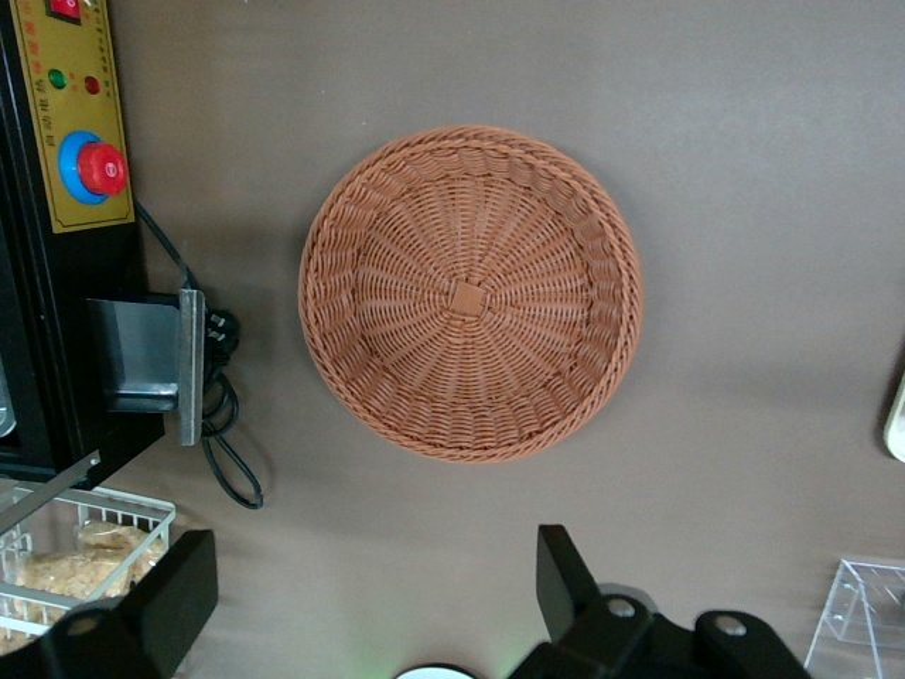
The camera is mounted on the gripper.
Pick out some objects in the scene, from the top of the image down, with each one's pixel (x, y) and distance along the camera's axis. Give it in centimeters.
round wicker basket: [467, 293], 49.8 cm
bread in plastic bag: [94, 535], 61.4 cm
bread in plastic bag: [78, 575], 57.9 cm
white plastic basket: [30, 613], 52.5 cm
clear acrylic box: [860, 633], 58.6 cm

